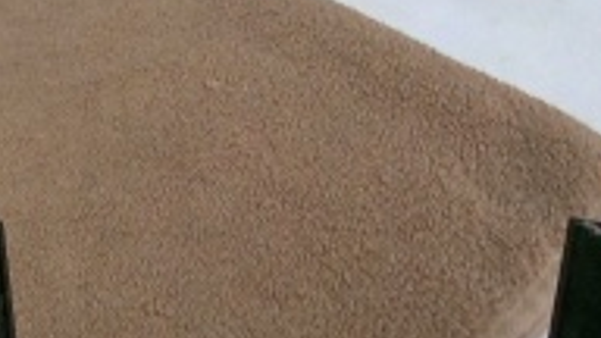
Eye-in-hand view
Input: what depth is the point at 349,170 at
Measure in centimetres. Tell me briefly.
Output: Approximately 20.2cm.
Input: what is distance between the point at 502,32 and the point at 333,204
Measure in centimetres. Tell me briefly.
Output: I'd say 12.1cm.
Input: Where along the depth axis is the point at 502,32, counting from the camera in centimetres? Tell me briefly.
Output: About 27.4cm from the camera.
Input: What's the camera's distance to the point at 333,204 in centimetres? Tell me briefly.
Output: The point at 333,204 sits about 19.4cm away.
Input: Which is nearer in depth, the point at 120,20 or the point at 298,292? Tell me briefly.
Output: The nearer one is the point at 298,292.
